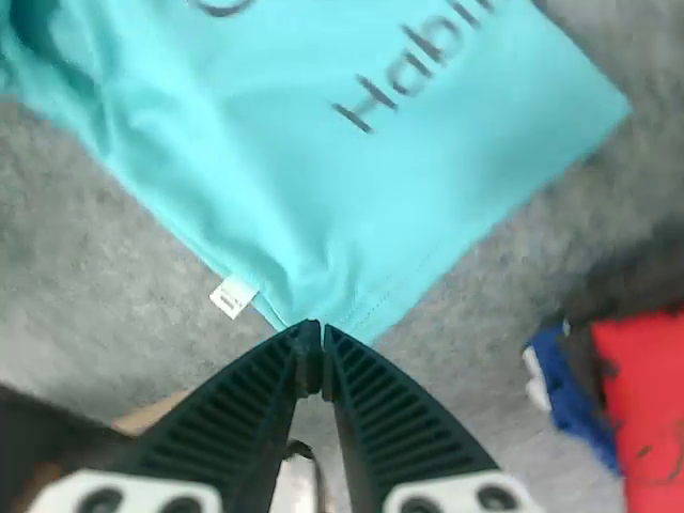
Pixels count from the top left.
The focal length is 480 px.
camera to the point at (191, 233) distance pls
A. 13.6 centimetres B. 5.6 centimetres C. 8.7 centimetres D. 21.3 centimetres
D.
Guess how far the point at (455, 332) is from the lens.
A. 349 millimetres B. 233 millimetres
B.
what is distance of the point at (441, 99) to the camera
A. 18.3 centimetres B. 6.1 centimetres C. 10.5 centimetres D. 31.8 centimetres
A.
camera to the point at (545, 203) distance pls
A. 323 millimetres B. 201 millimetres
B.
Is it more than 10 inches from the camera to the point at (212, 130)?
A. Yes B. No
B.
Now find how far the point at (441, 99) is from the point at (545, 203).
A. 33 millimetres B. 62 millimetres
B.
